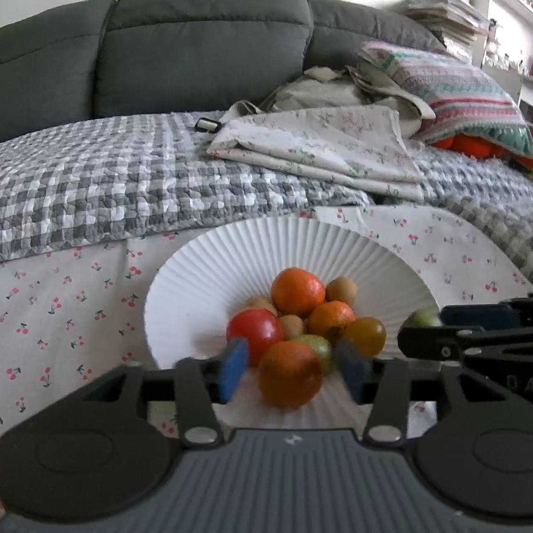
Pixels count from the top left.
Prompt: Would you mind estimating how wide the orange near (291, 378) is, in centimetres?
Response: Probably around 3.4 cm.

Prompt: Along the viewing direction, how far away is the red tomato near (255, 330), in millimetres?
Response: Estimated at 187 mm.

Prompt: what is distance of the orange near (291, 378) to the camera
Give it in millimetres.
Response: The orange near (291, 378) sits about 148 mm away.

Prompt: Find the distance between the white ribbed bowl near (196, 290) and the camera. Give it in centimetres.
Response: Maybe 23.1 cm.

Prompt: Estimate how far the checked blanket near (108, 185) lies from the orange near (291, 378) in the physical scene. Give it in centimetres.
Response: Close to 31.1 cm.

